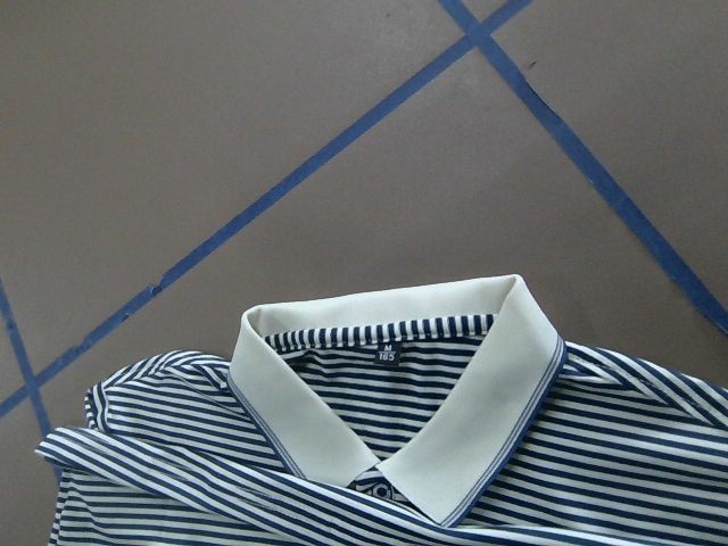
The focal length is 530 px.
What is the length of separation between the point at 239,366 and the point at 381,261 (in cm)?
10.3

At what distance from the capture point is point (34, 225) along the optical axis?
1.358 feet

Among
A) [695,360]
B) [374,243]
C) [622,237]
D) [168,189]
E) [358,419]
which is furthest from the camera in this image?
[168,189]

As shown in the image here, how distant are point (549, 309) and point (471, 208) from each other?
70mm

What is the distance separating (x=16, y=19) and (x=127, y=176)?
0.223 meters

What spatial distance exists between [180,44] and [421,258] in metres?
0.254

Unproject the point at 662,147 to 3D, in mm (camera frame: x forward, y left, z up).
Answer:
(268, -151, 63)

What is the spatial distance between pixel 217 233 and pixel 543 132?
0.697 ft

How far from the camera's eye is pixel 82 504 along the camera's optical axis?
31.8cm

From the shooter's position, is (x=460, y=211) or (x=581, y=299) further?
(x=460, y=211)

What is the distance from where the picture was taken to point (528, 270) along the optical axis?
0.921 feet

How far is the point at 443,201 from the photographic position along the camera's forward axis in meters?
0.303

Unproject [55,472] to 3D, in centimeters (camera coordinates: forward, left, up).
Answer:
(36.5, 21.6, -14.0)

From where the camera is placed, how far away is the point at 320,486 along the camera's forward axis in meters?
0.270

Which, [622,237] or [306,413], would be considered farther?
[306,413]

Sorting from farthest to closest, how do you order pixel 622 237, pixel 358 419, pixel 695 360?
pixel 358 419 → pixel 622 237 → pixel 695 360

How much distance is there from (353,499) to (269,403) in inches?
2.79

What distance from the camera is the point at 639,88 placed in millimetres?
276

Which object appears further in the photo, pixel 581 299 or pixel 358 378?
pixel 358 378

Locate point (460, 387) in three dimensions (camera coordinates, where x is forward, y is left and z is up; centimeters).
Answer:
(26.6, -4.8, -5.9)

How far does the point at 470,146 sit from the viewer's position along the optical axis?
0.303m

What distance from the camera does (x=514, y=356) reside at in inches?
10.06

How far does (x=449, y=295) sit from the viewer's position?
0.281 metres
